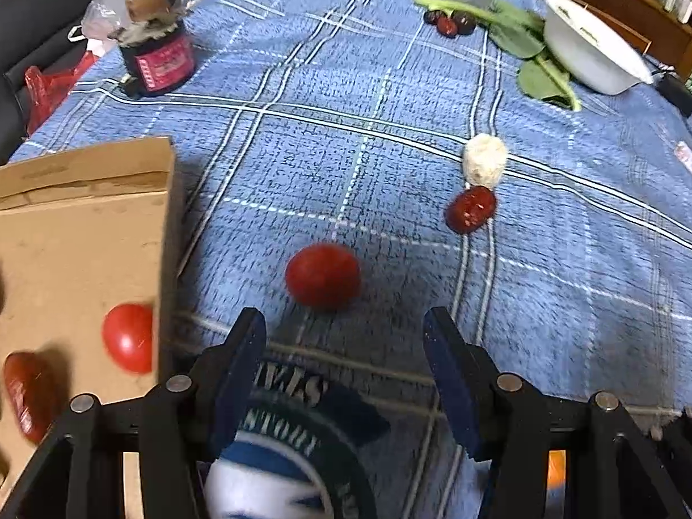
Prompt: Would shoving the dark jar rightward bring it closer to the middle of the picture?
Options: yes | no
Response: yes

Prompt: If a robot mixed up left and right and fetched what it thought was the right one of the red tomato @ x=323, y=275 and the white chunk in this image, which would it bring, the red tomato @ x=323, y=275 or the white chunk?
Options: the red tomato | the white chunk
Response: the red tomato

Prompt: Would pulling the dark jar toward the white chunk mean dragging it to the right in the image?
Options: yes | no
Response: yes

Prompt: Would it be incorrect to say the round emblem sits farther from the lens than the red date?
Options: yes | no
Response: yes

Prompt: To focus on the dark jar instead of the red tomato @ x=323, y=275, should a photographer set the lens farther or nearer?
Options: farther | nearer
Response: farther

